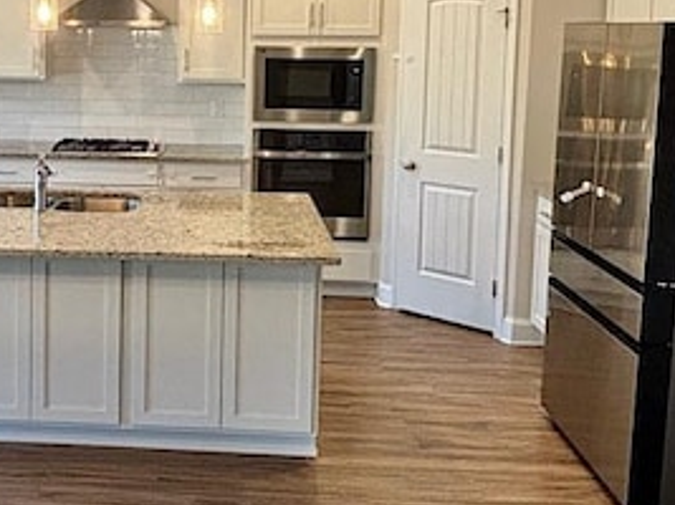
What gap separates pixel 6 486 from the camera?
3286 millimetres

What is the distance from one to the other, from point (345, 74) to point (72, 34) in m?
1.90

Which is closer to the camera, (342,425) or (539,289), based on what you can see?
(342,425)

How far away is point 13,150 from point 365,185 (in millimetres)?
2226

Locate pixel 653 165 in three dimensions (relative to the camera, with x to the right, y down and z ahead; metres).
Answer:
(1.03, -0.31, 3.25)

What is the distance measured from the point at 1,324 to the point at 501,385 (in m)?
2.42

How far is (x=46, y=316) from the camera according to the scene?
11.5ft

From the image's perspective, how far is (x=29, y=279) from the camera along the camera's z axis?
3448mm

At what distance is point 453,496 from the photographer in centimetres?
357

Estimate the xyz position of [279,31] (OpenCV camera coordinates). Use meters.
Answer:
(-0.35, -1.34, 5.38)

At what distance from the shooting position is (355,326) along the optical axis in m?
5.34

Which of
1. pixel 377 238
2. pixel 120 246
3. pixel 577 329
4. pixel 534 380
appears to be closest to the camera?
pixel 120 246

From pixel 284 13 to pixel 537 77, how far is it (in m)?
1.50

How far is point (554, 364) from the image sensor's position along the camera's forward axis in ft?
13.7

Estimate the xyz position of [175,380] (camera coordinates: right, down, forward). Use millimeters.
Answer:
(-644, 499, 3603)

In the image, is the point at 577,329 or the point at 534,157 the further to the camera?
the point at 534,157

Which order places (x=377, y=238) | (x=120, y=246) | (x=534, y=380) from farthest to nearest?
1. (x=377, y=238)
2. (x=534, y=380)
3. (x=120, y=246)

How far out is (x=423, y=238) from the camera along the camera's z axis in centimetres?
549

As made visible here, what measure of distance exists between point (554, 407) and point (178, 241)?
1810mm

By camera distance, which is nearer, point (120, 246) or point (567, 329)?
point (120, 246)

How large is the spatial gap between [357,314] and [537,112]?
61.8 inches

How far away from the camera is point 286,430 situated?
369 centimetres

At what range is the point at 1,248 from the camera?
124 inches
